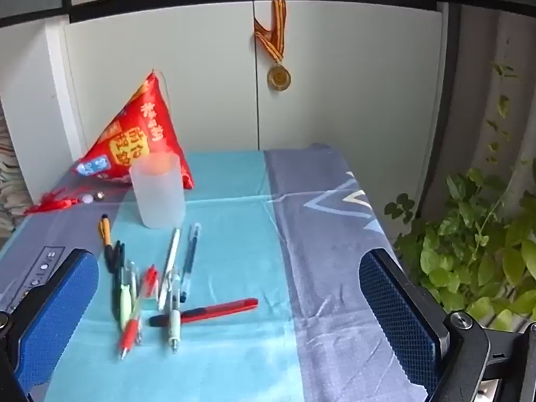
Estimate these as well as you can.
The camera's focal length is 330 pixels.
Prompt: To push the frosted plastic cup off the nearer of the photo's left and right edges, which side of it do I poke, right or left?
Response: Right.

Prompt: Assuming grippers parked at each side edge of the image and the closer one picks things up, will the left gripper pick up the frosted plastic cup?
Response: Yes.

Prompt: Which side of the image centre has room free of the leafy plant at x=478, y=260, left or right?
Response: Left.

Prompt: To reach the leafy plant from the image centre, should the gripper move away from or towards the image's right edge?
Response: Towards.

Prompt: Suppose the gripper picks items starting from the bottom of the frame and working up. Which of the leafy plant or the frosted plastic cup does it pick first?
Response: The leafy plant.

